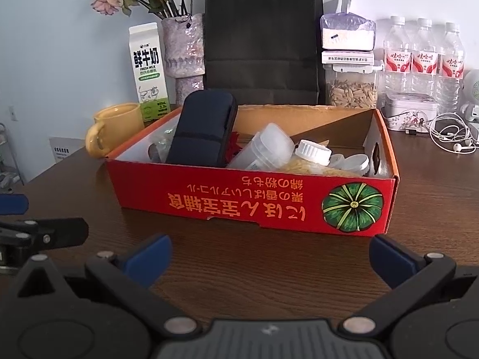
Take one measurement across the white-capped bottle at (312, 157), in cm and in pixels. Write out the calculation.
Real size ≈ 4.1 cm
Endpoints: (293, 155), (329, 159)
Size in pixels = √((329 − 293)² + (159 − 155)²) = 36 px
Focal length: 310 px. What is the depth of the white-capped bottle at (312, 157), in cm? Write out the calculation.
Distance from the camera = focal length × real size ÷ size in pixels = 310 × 4.1 ÷ 36 = 35.3 cm
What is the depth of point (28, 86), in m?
1.06
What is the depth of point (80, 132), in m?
1.05
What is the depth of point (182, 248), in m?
0.29
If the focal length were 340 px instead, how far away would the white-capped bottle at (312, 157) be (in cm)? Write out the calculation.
Distance from the camera = focal length × real size ÷ size in pixels = 340 × 4.1 ÷ 36 = 38.7 cm
